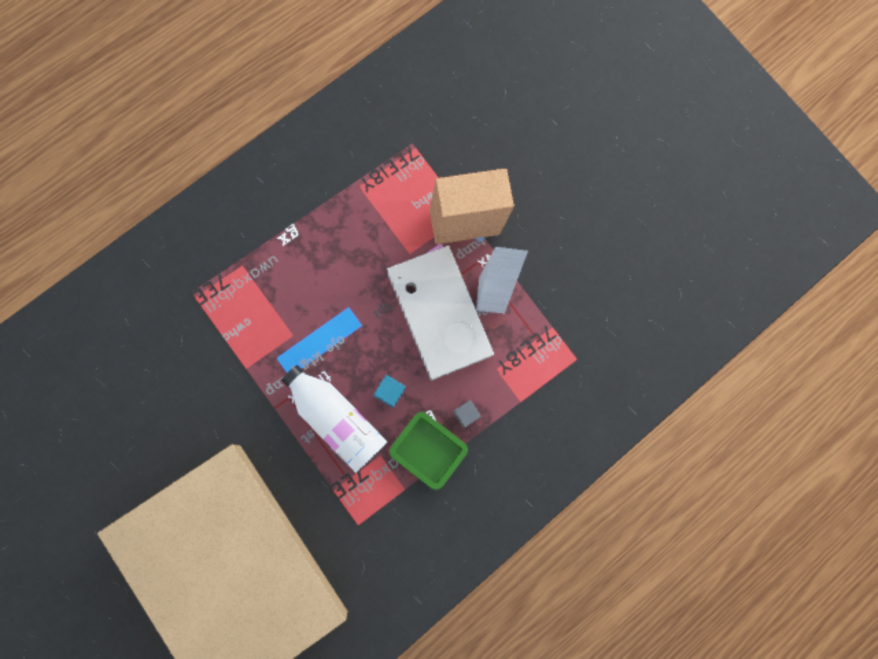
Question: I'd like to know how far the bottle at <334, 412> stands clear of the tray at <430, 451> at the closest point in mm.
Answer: roughly 8 mm

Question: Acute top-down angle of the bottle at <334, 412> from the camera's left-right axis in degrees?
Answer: roughly 45°

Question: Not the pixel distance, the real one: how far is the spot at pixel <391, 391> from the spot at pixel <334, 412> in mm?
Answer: roughly 84 mm

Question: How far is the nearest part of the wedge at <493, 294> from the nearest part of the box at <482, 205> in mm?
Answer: roughly 56 mm

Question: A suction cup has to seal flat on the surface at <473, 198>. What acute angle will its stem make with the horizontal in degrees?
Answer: roughly 90°

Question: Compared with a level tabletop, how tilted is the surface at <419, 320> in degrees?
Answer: roughly 1°

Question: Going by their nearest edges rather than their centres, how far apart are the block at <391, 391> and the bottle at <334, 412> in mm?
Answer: roughly 31 mm

